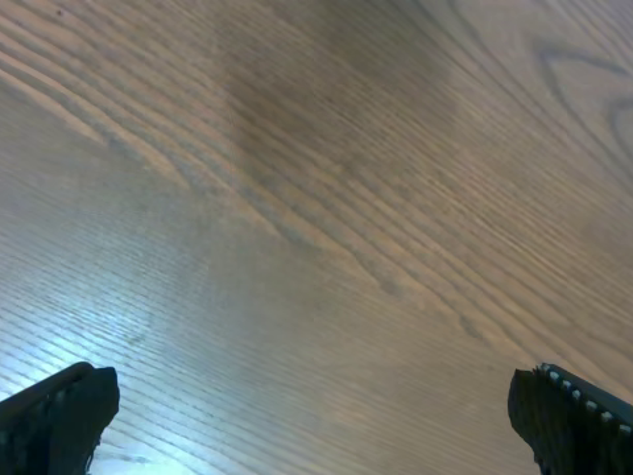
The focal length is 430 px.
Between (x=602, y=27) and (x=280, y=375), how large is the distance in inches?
16.49

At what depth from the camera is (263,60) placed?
308 mm

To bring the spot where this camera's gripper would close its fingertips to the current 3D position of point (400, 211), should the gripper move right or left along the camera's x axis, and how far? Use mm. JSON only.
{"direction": "right", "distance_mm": 67}

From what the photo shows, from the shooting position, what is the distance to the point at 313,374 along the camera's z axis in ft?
1.077

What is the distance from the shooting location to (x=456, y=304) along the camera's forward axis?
1.178 feet

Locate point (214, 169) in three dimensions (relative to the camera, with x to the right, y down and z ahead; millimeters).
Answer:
(-72, -48, 302)

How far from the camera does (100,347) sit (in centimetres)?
28.8

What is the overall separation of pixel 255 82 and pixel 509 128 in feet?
0.717

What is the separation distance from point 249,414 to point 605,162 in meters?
0.385

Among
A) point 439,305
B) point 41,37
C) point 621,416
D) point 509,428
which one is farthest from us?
point 509,428

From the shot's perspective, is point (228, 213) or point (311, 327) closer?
point (228, 213)

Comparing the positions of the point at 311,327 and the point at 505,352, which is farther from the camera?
the point at 505,352

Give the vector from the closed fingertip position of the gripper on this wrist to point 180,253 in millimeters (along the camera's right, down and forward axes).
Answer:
(-94, -22, 204)

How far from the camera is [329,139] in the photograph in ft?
1.062

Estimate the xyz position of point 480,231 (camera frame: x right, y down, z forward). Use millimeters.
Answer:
(139, -5, 363)

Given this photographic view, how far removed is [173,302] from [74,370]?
8.74 inches

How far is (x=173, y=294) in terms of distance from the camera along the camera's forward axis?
11.76 inches

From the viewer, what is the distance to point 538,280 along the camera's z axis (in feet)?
1.248

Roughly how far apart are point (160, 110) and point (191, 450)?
241 millimetres

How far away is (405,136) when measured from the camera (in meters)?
0.340

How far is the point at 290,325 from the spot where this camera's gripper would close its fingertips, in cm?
23.0

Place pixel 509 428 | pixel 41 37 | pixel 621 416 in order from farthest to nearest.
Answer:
pixel 509 428 → pixel 41 37 → pixel 621 416

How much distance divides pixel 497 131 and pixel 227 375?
29.5 cm

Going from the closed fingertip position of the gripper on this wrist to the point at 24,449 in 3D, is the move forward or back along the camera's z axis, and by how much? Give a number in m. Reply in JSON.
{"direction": "back", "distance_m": 0.027}

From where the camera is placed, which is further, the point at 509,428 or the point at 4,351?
the point at 509,428

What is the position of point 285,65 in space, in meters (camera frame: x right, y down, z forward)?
(-0.023, -0.126, 0.313)

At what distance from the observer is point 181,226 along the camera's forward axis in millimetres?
298
